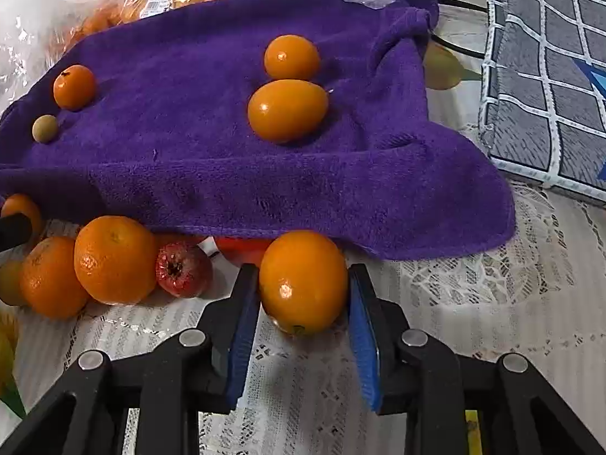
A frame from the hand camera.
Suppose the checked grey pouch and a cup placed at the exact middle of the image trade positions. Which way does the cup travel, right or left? right
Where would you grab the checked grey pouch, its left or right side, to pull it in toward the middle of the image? left
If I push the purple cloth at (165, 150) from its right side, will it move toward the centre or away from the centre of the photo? away from the centre
